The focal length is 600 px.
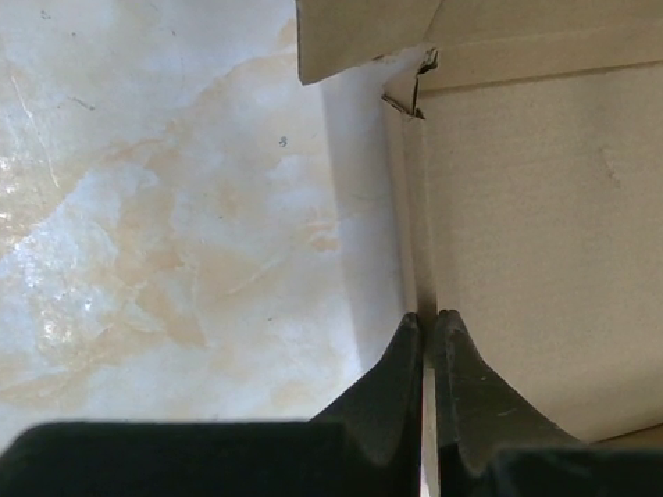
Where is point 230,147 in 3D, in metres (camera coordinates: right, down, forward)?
(-0.024, -0.025, 0.155)

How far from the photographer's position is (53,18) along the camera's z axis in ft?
0.47

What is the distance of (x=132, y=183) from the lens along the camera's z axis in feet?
0.51

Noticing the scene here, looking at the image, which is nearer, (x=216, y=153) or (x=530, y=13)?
(x=530, y=13)

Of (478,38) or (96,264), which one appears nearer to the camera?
(478,38)

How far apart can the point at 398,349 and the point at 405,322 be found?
2.3 cm

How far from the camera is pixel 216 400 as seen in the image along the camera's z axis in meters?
0.18

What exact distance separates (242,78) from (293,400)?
92 mm

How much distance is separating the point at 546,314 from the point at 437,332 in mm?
65

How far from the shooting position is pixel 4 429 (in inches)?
6.89

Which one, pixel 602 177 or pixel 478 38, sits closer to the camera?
pixel 478 38

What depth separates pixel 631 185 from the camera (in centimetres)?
16.6

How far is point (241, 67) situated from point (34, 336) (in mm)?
87

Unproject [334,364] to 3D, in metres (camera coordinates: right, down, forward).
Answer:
(0.001, 0.034, 0.179)

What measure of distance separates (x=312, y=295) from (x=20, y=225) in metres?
0.07

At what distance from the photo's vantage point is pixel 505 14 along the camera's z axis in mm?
130

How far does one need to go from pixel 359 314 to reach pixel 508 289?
0.146ft

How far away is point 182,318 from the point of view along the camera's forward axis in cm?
16.9

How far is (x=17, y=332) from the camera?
16.6 centimetres

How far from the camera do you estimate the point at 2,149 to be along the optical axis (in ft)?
0.49

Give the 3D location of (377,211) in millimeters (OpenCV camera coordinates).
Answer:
(13, -10, 164)
